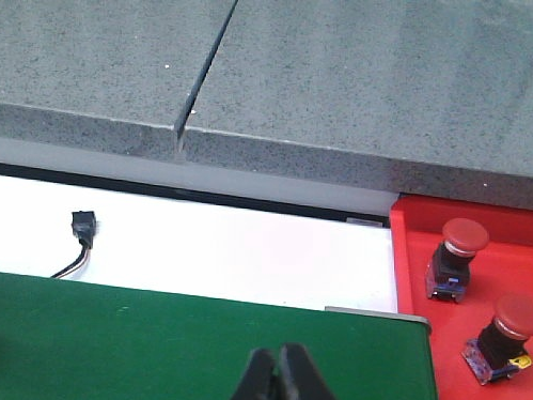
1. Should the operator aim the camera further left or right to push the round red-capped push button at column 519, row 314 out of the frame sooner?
Left.
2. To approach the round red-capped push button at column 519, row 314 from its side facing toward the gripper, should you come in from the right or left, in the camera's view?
Left.
